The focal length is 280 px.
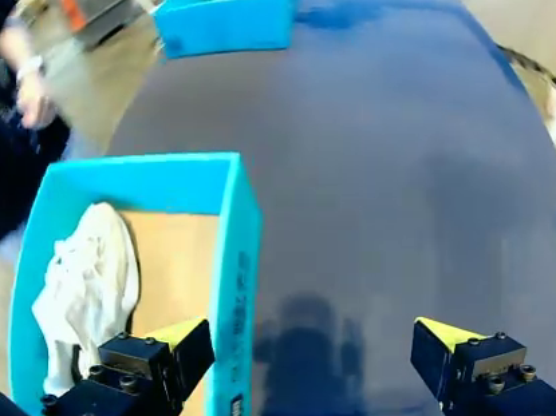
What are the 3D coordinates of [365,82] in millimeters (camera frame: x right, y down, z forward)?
(165, -251, 502)

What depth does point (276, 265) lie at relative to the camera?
363mm

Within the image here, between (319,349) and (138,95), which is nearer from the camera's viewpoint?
(319,349)

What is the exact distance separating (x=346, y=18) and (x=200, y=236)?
2.207 ft

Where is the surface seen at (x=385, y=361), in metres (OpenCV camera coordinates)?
(0.127, 0.190, 0.293)

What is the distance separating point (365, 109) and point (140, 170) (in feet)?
1.250

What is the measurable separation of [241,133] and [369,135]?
0.213 m

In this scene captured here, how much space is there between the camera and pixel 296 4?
0.671 meters

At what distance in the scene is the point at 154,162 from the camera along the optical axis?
282mm

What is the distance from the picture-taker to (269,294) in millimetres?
347

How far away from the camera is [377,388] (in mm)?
279

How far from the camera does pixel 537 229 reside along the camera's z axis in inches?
13.19

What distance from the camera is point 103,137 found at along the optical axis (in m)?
1.612

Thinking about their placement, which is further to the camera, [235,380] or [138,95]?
[138,95]

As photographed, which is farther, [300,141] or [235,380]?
[300,141]

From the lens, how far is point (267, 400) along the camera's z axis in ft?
0.945

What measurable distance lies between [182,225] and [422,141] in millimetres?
409
